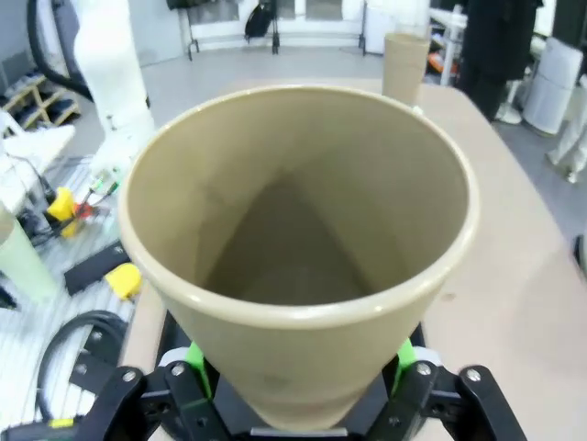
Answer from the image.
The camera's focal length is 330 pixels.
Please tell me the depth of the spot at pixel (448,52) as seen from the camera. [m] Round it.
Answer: roughly 2.3 m
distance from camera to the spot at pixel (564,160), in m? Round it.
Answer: roughly 2.0 m
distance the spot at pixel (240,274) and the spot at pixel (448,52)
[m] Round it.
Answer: roughly 2.9 m
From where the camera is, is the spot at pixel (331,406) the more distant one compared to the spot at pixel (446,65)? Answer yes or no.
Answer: no
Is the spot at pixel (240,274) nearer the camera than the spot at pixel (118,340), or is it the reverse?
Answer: the spot at pixel (240,274)
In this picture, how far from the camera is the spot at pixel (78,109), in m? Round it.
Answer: roughly 2.6 m
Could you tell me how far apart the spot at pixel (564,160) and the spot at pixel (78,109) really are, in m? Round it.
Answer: roughly 4.4 m
